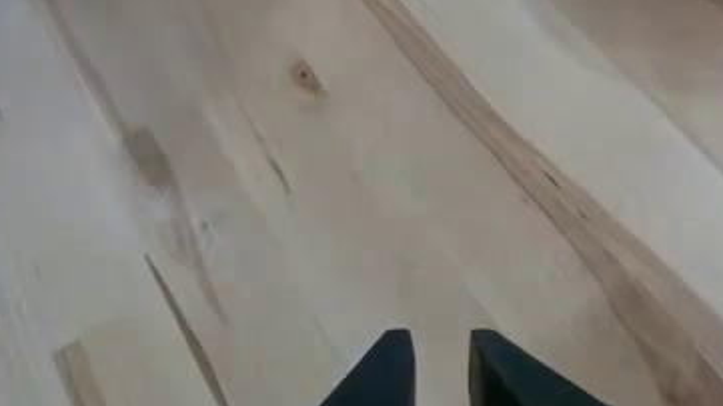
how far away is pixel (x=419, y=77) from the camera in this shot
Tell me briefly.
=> Roughly 243 mm from the viewpoint.
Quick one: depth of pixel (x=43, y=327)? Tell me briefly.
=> I'd estimate 230 mm.
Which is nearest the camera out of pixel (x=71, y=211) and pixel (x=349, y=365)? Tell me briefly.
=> Pixel (x=349, y=365) is closer.
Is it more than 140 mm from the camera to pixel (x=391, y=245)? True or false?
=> True
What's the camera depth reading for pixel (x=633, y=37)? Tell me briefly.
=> It's about 233 mm away.
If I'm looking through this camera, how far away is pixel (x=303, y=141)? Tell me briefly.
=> That's 241 mm.
